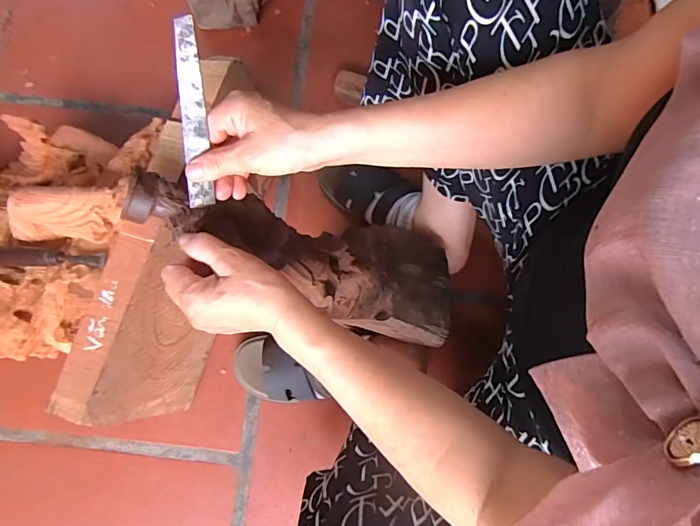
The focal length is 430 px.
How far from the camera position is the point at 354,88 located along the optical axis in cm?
67.4

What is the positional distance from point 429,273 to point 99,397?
0.365 meters

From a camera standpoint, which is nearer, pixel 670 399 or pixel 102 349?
pixel 670 399

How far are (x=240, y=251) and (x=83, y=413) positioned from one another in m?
0.214

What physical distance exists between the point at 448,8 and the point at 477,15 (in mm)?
30

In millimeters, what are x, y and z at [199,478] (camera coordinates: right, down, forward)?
(-208, 297, 598)

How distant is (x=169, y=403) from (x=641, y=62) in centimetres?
57.5

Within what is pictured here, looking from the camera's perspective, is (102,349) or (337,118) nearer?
(337,118)

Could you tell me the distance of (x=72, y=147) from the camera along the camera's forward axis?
0.588 metres

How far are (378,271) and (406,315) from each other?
5.6 centimetres

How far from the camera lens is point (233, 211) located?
0.409 meters

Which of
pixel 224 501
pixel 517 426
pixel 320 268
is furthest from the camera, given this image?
pixel 224 501

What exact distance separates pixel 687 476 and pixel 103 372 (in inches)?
17.09

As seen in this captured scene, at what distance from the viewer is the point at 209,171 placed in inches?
13.38

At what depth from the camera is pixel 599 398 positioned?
0.608 feet

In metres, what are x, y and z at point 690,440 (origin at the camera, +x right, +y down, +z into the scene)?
(0.108, 0.056, 0.138)

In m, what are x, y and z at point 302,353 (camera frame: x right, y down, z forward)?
(-0.038, 0.072, 0.346)

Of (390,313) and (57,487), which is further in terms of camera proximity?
(57,487)

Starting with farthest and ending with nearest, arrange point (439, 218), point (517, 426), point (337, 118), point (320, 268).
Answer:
point (439, 218), point (320, 268), point (517, 426), point (337, 118)

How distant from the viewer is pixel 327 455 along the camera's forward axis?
597 mm

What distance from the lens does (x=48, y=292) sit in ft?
1.646

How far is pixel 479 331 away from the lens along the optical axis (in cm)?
62.5

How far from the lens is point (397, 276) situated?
47.4cm
